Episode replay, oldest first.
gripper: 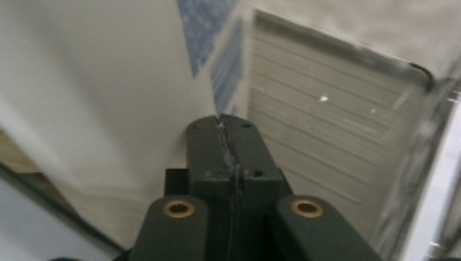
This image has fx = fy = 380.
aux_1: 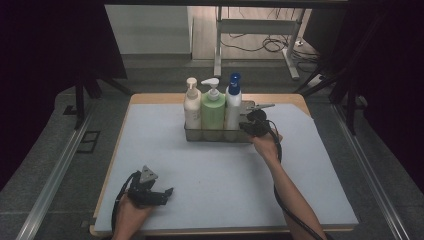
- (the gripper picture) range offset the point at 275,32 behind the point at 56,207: 48mm
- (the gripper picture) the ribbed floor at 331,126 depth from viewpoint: 182mm
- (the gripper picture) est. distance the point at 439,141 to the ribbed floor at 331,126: 45mm
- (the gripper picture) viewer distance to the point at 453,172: 172mm
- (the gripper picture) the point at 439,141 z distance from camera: 176mm
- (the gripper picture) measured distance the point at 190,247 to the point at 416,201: 133mm
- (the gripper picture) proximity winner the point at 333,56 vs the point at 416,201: the point at 416,201
